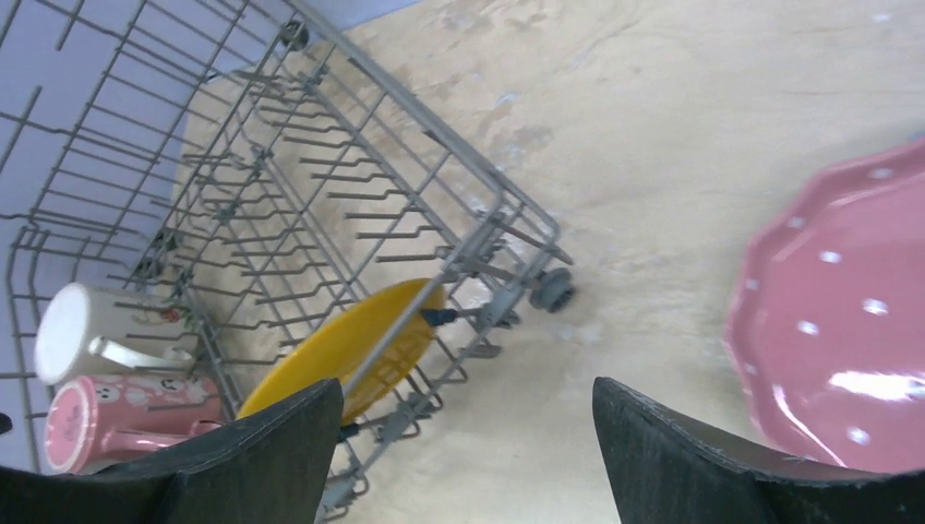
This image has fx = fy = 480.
| approach-axis distance from the fingertips to the pink dotted plate at x=824, y=341 (cm) | 7.0 |
| forward gap from the gripper tips along the gripper's pointing direction to the small yellow plate at x=328, y=357 (cm) | 6.2 |
| the pink dotted plate at x=824, y=341 left/right of gripper | right |
| sideways alignment to the small yellow plate at x=328, y=357 (cm; count left as positive) | 6.8 |
